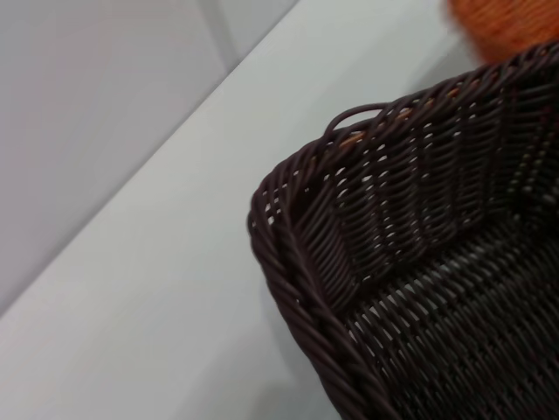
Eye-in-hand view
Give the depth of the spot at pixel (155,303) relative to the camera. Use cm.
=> 41.2 cm
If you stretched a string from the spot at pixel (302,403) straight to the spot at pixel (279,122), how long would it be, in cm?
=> 24.6 cm
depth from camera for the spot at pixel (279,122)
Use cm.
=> 47.8 cm
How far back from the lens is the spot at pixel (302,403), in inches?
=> 13.2 in
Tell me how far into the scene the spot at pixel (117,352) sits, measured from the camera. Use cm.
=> 39.8 cm
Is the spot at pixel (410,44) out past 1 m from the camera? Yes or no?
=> no
